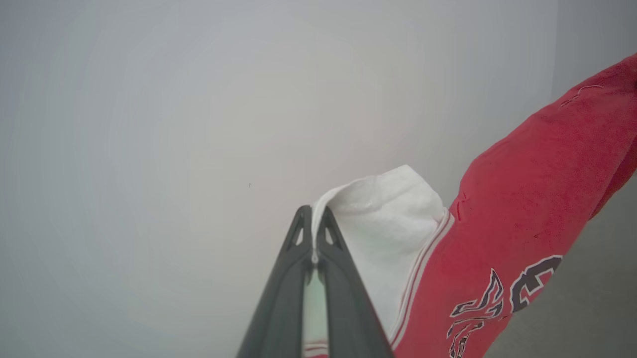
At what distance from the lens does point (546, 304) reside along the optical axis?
41.6 cm
